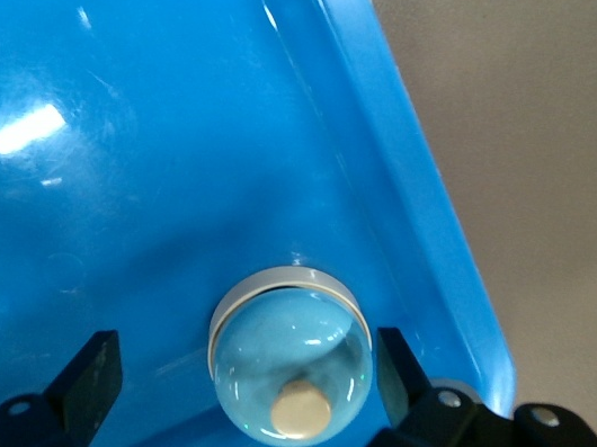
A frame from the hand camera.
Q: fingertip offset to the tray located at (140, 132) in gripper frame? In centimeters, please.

Left: 3.8 cm, up: 7.7 cm and forward: 0.2 cm.

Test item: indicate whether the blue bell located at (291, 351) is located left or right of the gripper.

Right.

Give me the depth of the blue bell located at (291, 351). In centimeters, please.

Approximately 14.8 cm.

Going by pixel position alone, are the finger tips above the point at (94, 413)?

Yes.

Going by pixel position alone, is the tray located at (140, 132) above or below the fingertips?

Above.

